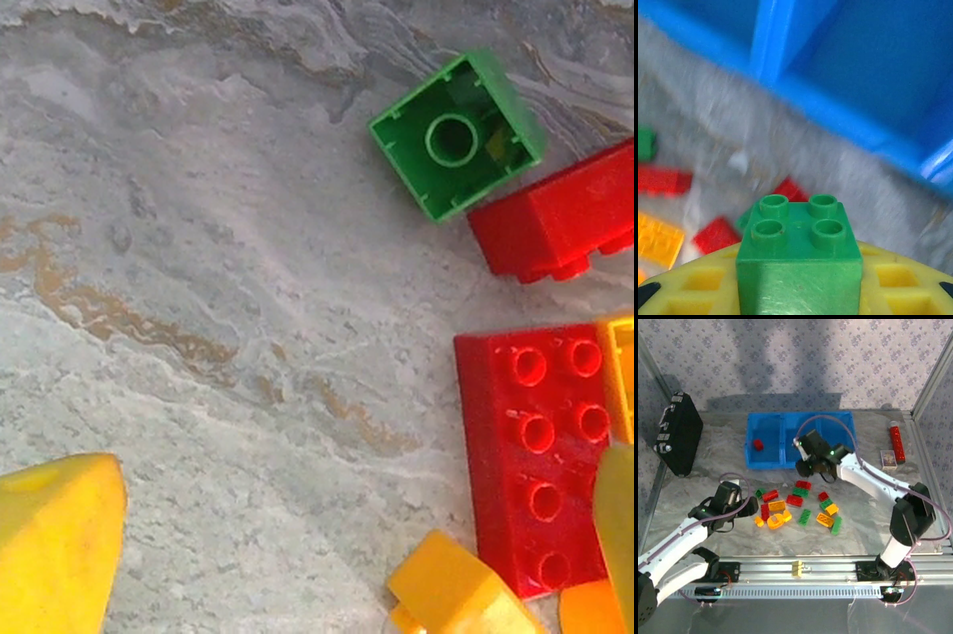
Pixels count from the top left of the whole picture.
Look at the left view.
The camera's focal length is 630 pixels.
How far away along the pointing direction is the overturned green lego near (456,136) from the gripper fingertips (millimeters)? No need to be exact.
90 millimeters.

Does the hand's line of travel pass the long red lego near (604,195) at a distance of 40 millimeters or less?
No.

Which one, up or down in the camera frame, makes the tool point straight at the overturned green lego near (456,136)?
Up.

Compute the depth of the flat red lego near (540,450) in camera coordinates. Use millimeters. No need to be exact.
148 millimeters.

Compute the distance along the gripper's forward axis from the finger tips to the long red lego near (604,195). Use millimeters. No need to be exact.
75 millimeters.

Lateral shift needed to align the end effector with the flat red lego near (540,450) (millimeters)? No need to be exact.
Right 44 millimeters.

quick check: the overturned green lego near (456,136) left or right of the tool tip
Right.

